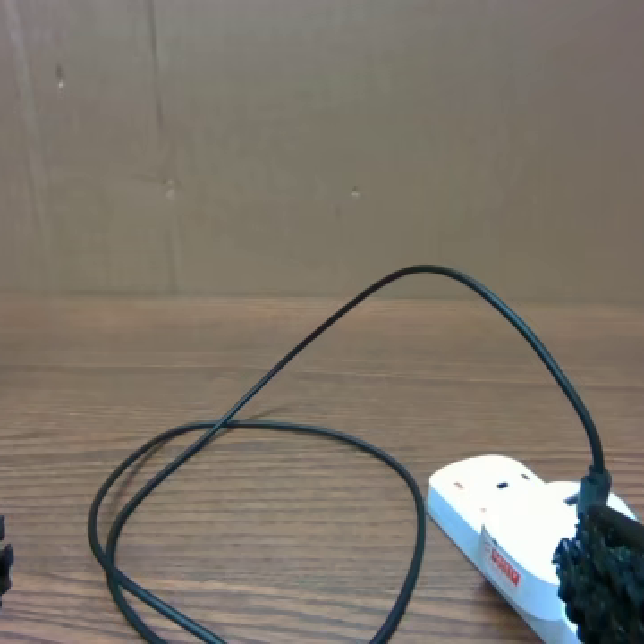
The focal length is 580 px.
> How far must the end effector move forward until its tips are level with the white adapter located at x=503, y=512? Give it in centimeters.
14.2 centimeters ahead.
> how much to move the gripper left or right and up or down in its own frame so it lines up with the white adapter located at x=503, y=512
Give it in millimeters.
Shift 99 millimeters to the right and 127 millimeters down.
